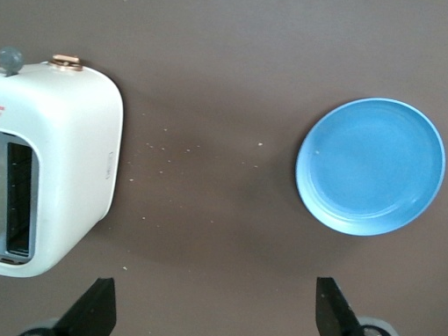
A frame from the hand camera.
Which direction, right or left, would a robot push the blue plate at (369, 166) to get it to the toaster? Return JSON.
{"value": "left"}
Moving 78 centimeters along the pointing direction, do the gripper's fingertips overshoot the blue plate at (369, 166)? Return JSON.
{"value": true}
